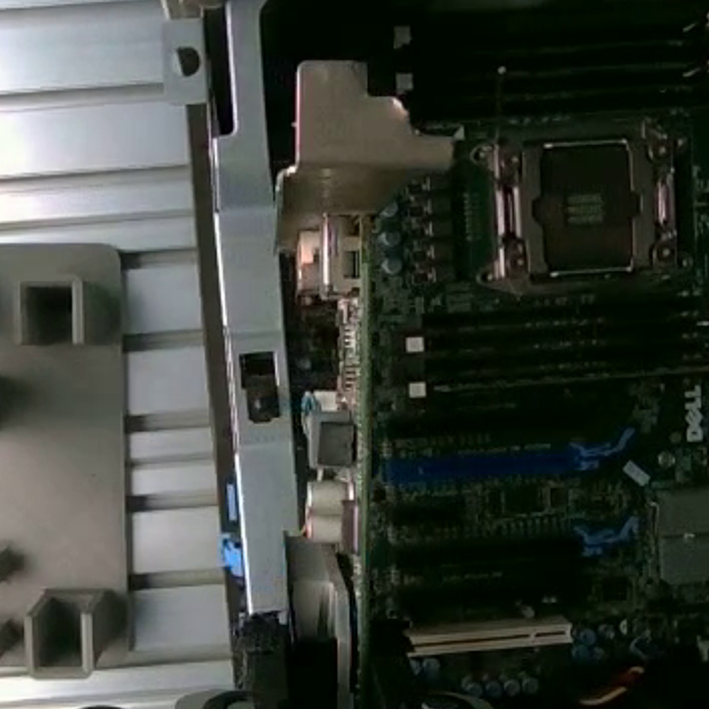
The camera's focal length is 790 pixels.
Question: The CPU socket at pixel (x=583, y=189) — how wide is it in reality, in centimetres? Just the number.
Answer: 8.4

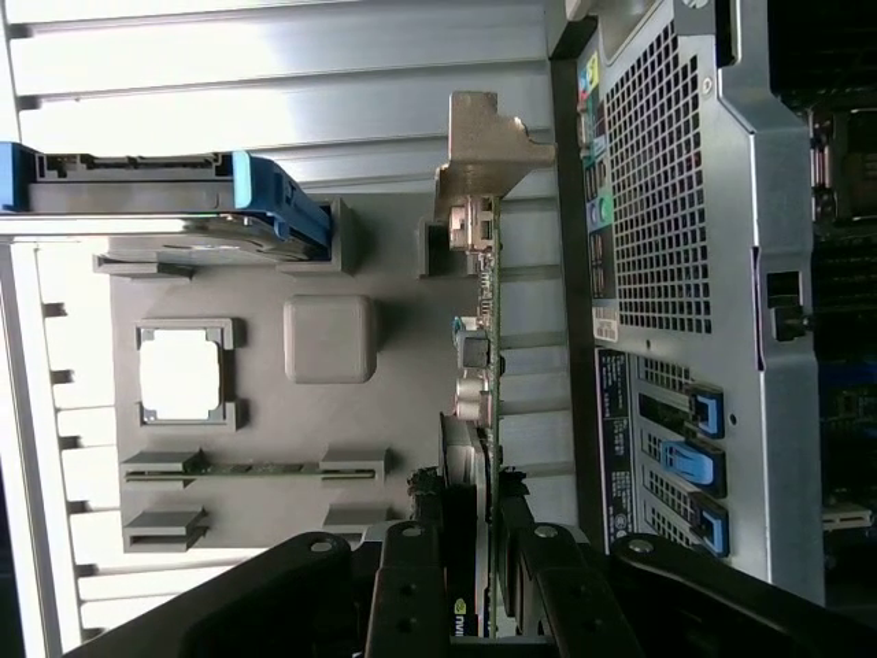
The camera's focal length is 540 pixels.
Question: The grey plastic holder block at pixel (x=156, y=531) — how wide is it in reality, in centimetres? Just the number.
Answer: 2.3

